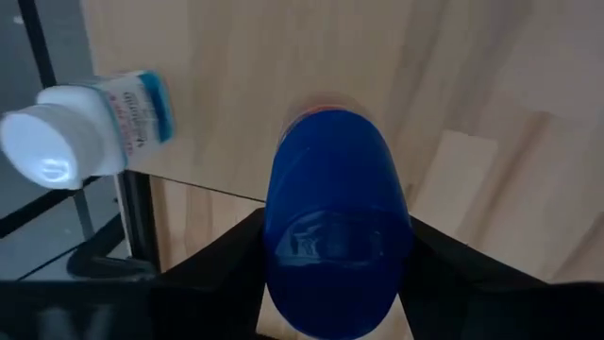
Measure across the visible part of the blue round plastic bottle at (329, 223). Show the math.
Physical size ≈ 3.7 cm
Opposite edges: (265, 223), (409, 223)
Size in the image = 409 - 265 = 144 px
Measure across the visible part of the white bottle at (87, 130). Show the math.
Physical size ≈ 4.8 cm
Opposite edges: (70, 85), (104, 174)
Size in the image = √((104 - 70)² + (174 - 85)²) = 95 px
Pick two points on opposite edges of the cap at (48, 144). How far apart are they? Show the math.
Physical size ≈ 3.8 cm
Opposite edges: (26, 177), (71, 110)
Size in the image = √((71 - 26)² + (177 - 110)²) = 81 px
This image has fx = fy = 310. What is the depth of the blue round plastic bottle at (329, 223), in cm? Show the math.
Depth = focal length × physical size / size in the image = 310 × 3.7 / 144 = 8.0 cm
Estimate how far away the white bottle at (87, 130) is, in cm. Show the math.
Depth = focal length × physical size / size in the image = 310 × 4.8 / 95 = 15.7 cm
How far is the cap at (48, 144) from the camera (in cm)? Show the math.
Depth = focal length × physical size / size in the image = 310 × 3.8 / 81 = 14.5 cm
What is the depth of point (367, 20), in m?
0.163
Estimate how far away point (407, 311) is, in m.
0.088
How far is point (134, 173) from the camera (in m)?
0.277
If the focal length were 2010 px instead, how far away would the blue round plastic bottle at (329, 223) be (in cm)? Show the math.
Depth = focal length × physical size / size in the image = 2010 × 3.7 / 144 = 51.6 cm
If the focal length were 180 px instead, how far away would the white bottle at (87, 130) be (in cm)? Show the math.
Depth = focal length × physical size / size in the image = 180 × 4.8 / 95 = 9.1 cm
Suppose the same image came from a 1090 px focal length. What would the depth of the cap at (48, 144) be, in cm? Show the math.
Depth = focal length × physical size / size in the image = 1090 × 3.8 / 81 = 51.1 cm
